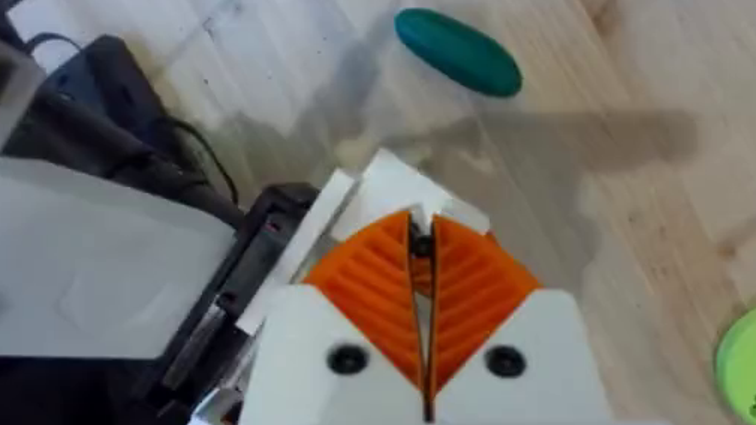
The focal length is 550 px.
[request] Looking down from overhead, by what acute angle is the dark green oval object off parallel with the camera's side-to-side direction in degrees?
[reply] Approx. 26°.
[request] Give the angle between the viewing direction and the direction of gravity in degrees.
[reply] Approx. 14°.
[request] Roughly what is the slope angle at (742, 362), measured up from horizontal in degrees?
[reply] Approx. 3°.
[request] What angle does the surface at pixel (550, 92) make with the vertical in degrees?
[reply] Approx. 90°.
